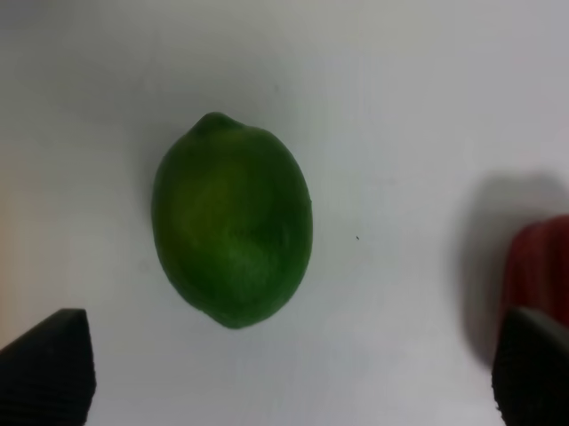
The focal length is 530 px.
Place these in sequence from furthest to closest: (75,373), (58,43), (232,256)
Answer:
(58,43) > (232,256) > (75,373)

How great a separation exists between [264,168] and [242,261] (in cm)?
3.3

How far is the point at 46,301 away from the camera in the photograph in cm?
24.6

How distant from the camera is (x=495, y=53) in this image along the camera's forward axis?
9.64 inches

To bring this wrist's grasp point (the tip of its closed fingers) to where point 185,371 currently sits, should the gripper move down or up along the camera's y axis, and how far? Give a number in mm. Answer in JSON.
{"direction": "down", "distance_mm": 41}

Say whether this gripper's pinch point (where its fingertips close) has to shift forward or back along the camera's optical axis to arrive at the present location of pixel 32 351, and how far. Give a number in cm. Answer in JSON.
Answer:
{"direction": "back", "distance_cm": 2.5}

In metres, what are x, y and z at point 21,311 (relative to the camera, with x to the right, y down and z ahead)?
(-0.118, 0.043, 0.246)

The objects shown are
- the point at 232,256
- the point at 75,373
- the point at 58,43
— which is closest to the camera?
the point at 75,373

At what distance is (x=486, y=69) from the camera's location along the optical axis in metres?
0.245

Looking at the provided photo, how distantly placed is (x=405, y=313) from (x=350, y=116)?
0.311 feet

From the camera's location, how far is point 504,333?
11.8cm

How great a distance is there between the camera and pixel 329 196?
247mm

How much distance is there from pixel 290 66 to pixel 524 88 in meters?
0.107

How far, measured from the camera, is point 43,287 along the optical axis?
0.806ft

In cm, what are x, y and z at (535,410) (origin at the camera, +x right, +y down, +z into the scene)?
(4.9, 3.8, 10.6)

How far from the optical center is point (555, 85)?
24.6 centimetres

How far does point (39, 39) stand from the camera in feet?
0.792

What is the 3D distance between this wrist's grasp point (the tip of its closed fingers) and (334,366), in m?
0.139

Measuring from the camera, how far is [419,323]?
9.86 inches

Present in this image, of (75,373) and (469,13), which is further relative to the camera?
(469,13)

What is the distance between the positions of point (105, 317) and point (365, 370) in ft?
0.403

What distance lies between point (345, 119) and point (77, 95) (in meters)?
0.121

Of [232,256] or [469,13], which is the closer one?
[232,256]

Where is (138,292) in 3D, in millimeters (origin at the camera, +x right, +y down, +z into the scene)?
(-66, 35, 247)

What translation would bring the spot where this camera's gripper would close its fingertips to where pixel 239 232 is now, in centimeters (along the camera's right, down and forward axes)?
(-1.9, -2.6, 5.6)

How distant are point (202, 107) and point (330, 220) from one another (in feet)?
0.256
